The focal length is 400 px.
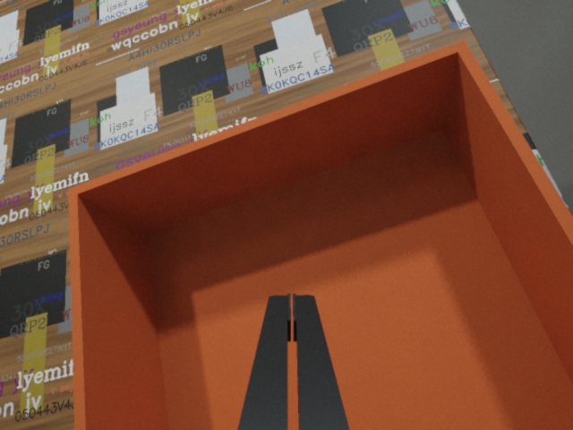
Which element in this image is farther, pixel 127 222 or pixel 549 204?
pixel 127 222

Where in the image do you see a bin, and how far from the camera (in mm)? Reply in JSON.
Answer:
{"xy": [350, 227], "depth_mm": 293}

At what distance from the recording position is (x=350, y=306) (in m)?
0.27

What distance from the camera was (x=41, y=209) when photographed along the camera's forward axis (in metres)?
0.38

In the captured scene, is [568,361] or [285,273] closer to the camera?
[568,361]

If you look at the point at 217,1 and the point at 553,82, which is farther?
the point at 553,82

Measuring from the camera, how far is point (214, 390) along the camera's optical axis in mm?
275

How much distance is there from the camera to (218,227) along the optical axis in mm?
320

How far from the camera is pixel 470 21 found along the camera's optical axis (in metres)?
1.39

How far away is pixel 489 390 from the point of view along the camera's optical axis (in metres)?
0.24

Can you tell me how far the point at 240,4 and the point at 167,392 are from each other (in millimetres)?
365

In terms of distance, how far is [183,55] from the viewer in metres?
0.40

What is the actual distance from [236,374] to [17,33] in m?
0.49

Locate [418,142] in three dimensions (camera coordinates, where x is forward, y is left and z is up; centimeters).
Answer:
(30.4, -10.0, 5.5)

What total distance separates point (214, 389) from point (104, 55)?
0.36m

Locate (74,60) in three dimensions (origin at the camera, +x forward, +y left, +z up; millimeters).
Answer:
(441, 234, 171)

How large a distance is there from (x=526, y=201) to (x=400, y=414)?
0.14 m

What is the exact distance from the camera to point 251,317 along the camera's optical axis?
287 mm
